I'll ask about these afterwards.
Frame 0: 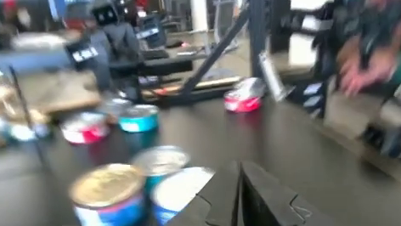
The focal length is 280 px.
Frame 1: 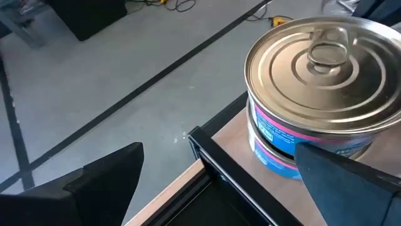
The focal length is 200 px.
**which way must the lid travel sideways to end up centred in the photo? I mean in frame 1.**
Left

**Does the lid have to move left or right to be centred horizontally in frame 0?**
Right

